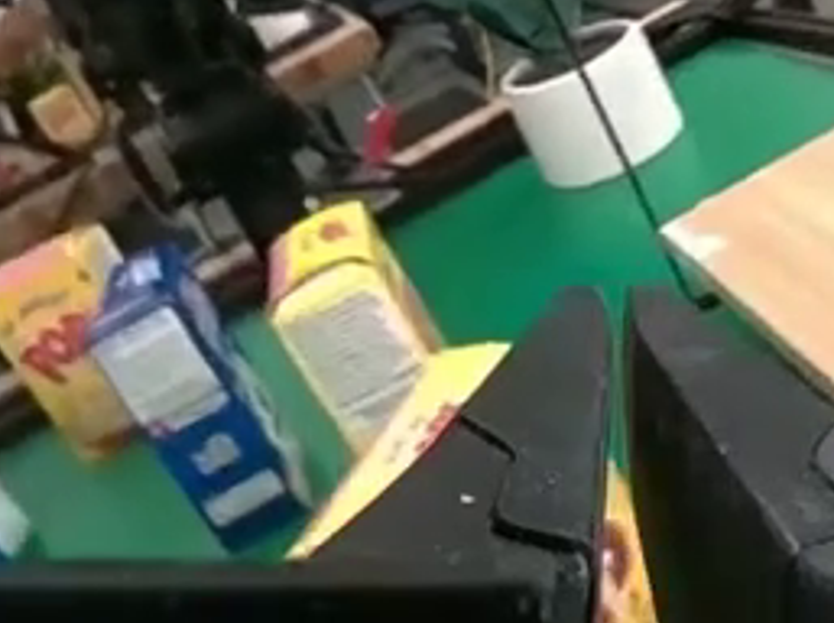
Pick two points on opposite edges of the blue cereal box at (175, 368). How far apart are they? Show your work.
Physical span ≈ 13.5 cm
Edge pixels: (118, 267), (270, 535)
Apparent span = √((270 - 118)² + (535 - 267)²) = 308 px
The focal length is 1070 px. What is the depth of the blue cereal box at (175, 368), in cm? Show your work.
Depth = focal length · physical span / apparent span = 1070 · 13.5 / 308 = 46.9 cm
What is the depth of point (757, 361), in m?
0.087
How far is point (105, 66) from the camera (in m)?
0.628
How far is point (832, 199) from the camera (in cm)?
40.7
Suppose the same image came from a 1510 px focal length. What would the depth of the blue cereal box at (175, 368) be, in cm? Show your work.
Depth = focal length · physical span / apparent span = 1510 · 13.5 / 308 = 66.2 cm
